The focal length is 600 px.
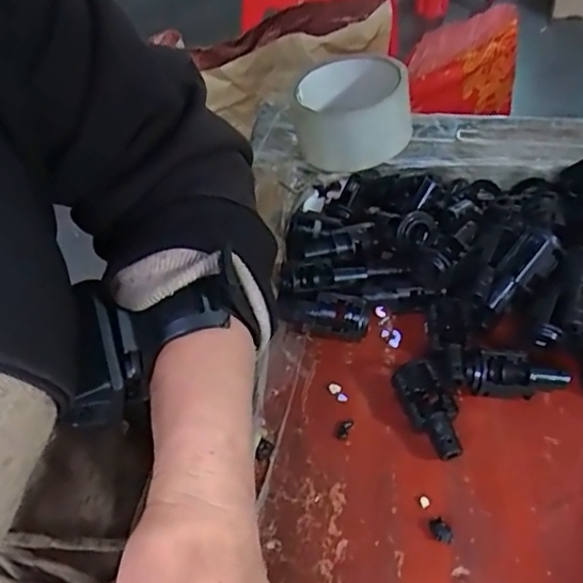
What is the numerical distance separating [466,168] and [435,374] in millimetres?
183

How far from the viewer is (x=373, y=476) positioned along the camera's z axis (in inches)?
12.14

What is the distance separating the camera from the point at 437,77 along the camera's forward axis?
0.764 m

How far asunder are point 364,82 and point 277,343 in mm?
207

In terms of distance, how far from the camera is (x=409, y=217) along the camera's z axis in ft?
1.226

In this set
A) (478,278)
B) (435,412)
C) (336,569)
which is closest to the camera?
(336,569)

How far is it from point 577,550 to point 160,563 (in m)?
0.206

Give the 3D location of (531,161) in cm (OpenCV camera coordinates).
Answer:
(17.7, -9.6, 44.3)

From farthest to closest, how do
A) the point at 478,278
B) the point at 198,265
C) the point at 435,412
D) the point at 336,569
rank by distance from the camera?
the point at 478,278 > the point at 435,412 > the point at 336,569 > the point at 198,265

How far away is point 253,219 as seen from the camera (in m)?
0.286

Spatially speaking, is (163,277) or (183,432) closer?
(183,432)

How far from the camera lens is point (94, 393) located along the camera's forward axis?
0.245 m

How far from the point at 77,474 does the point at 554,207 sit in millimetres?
319

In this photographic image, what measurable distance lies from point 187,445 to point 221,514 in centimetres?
2.6

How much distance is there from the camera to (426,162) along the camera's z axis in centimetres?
44.9

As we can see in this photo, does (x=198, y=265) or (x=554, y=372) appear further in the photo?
(x=554, y=372)

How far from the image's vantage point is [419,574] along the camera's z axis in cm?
27.7

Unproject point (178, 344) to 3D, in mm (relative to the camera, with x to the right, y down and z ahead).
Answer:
(-46, 22, 246)

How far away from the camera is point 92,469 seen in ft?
0.948

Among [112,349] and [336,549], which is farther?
[336,549]

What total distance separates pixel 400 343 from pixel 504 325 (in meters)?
0.064

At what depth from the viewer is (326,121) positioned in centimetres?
42.9

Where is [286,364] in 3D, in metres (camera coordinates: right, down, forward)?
(-0.003, 0.044, 0.358)
